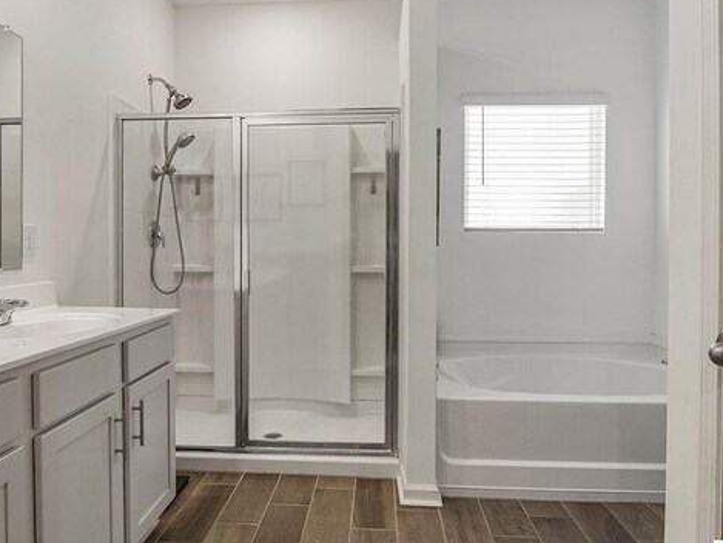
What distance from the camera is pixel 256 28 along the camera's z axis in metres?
3.30

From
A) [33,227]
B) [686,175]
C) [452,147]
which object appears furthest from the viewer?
[452,147]

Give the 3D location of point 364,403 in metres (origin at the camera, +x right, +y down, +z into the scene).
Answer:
(0.01, 0.72, 2.77)

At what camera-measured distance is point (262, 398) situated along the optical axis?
272 cm

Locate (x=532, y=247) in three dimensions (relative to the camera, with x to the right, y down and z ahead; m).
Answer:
(1.07, -0.15, 3.24)

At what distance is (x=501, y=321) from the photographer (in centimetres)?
325

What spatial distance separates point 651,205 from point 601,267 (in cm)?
48

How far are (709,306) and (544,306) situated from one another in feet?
7.32

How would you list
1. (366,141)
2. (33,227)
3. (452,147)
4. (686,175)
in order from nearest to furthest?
(686,175) < (33,227) < (366,141) < (452,147)

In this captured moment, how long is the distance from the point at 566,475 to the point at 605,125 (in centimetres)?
211

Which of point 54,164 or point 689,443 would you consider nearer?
point 689,443

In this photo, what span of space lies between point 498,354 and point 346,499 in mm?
1391

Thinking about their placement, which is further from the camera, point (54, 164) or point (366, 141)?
point (366, 141)

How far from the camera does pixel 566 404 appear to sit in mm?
2378

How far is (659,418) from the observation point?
94.3 inches

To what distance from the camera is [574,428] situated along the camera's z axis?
239 centimetres

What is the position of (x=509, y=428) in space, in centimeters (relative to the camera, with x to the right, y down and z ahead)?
(68, 72, 239)

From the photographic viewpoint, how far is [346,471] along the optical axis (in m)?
2.55

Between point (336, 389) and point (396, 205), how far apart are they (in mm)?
1070

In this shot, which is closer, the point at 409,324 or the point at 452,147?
the point at 409,324

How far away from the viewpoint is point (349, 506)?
2.24m

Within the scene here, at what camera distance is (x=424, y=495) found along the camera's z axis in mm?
2270

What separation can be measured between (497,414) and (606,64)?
2.28 m
